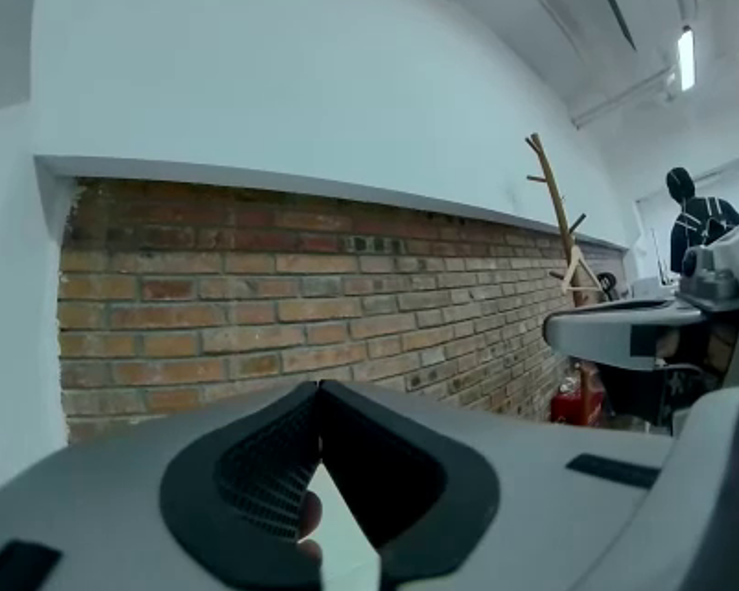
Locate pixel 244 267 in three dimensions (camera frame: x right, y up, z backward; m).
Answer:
(-0.278, 0.058, -0.579)

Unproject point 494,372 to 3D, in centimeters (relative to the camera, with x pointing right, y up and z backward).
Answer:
(49.5, -30.9, -109.9)

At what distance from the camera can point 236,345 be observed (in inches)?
21.86

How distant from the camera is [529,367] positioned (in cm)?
128.7

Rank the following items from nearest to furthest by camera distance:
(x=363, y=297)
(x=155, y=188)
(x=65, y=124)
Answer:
(x=65, y=124)
(x=155, y=188)
(x=363, y=297)

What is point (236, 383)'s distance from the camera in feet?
1.798

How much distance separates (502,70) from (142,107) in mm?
2059

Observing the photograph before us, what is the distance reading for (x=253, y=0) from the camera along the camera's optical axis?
46.1cm

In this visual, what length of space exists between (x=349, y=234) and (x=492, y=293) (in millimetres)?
709

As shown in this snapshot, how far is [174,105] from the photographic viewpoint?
0.359 metres

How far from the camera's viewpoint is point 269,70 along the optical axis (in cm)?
48.3

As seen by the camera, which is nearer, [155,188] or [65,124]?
[65,124]

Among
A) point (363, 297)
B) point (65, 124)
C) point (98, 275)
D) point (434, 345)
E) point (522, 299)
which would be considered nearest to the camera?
point (65, 124)

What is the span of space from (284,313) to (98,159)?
1.628 feet

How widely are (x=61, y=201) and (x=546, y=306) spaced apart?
1.968 metres

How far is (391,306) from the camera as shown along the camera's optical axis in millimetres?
820

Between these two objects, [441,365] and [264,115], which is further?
[441,365]

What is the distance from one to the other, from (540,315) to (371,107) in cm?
131.6

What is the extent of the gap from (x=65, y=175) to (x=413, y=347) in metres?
0.965

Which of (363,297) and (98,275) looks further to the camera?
(363,297)

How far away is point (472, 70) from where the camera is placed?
1139 mm

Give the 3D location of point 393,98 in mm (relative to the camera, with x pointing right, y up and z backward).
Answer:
(95, 581, -720)

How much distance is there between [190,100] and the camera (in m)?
0.378
